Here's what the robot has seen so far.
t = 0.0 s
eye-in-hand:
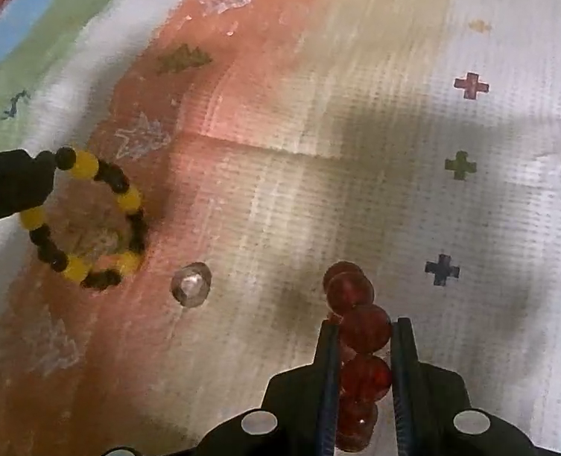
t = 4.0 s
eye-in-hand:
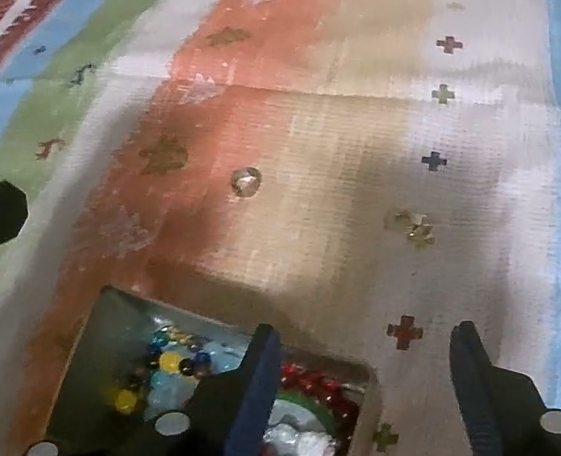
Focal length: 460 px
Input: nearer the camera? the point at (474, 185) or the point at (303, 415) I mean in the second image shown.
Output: The point at (303, 415) is nearer.
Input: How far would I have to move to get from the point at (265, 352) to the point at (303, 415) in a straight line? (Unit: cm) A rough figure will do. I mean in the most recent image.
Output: My estimate is 13 cm.
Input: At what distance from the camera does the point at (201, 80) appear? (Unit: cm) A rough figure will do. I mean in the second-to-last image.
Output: About 29 cm.
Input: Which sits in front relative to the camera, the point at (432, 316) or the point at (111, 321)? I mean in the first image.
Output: Looks like the point at (432, 316).
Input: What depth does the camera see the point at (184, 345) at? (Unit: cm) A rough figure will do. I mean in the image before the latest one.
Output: Somewhere near 22 cm.
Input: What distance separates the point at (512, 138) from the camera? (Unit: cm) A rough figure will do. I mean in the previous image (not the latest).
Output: Somewhere near 22 cm.
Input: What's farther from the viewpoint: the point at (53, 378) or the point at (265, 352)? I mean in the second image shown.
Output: The point at (53, 378) is further away.
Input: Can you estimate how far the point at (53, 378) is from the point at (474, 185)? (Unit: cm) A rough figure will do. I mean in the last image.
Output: It comes to 29 cm.
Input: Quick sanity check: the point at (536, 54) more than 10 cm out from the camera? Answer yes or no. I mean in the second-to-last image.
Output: Yes
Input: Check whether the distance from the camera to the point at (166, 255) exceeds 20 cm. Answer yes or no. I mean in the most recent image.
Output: Yes
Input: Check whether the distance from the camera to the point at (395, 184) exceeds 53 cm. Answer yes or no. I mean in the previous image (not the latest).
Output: No
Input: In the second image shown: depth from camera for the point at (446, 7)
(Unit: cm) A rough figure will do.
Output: Close to 34 cm.
